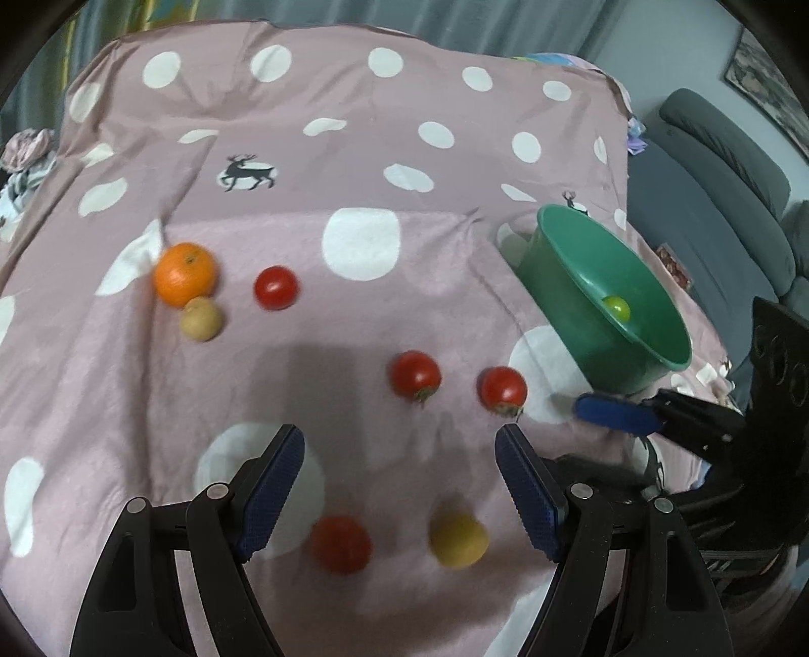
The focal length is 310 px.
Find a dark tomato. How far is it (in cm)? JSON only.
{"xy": [504, 391], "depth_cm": 18.3}
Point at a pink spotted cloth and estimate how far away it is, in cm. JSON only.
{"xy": [397, 151], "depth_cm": 39.5}
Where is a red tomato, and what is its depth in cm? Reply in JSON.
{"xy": [276, 288], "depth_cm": 18.3}
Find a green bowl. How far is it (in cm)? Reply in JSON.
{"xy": [580, 263], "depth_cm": 32.0}
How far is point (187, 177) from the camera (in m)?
0.237
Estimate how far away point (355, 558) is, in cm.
10.7
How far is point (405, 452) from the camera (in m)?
0.167
